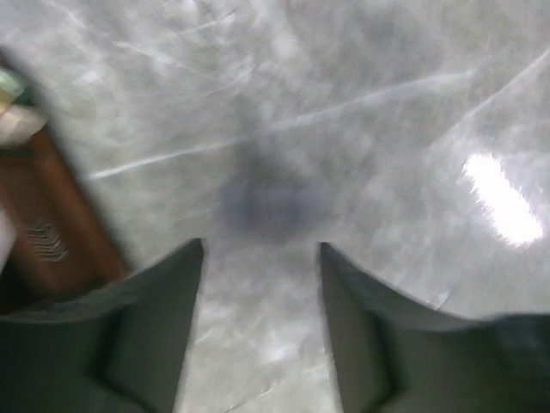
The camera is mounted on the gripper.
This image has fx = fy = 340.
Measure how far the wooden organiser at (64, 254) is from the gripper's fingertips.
14.4cm
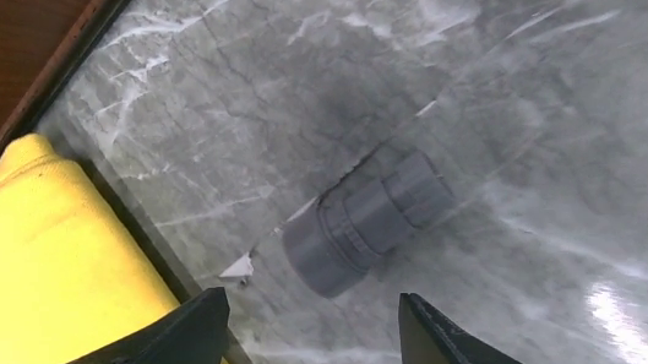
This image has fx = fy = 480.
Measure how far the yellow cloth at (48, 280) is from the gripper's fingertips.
14.5cm
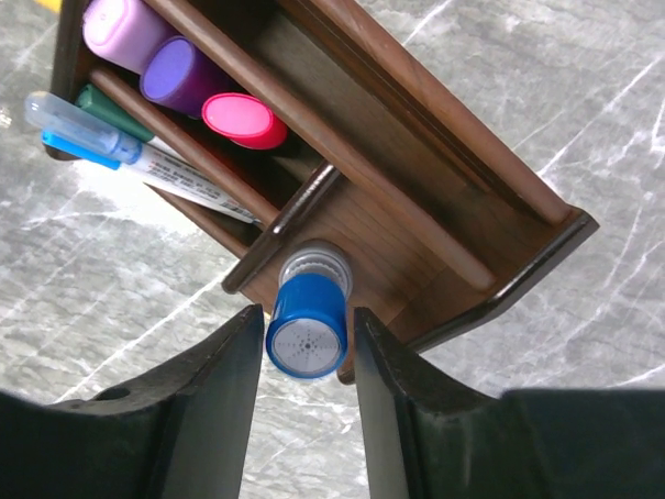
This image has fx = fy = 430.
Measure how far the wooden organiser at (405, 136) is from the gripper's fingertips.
15.5cm
